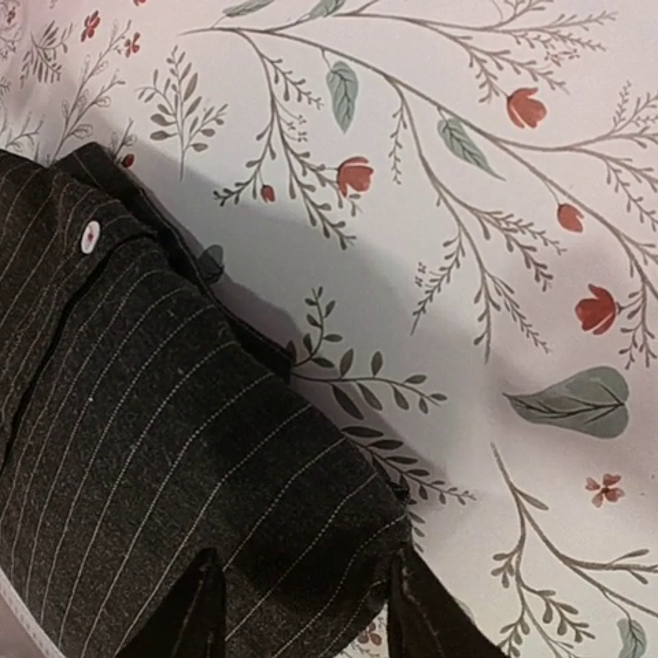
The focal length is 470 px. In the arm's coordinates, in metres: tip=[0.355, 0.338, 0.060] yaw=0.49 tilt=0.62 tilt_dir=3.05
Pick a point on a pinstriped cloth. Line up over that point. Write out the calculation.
Pinstriped cloth: pixel (154, 446)
Going straight down, the gripper lands at: (319, 551)
Offset right in the picture ≈ -0.046 m
Offset up in the picture ≈ 0.020 m
Picture right, in the arm's axes = (cos(yaw), sin(yaw)) = (cos(0.49), sin(0.49)) = (0.882, 0.471)
Picture up, in the arm's axes = (-sin(yaw), cos(yaw)) = (-0.471, 0.882)
Move = offset right × picture right + offset up × picture up = -0.046 × (0.882, 0.471) + 0.020 × (-0.471, 0.882) = (-0.050, -0.004) m
Target = tip + move = (0.355, 0.338) + (-0.050, -0.004) = (0.305, 0.334) m
Distance to move = √((-0.050)² + (-0.004)²) = 0.050 m
Lined up to begin with (within 0.02 m)? 0.050 ≥ 0.02, so no
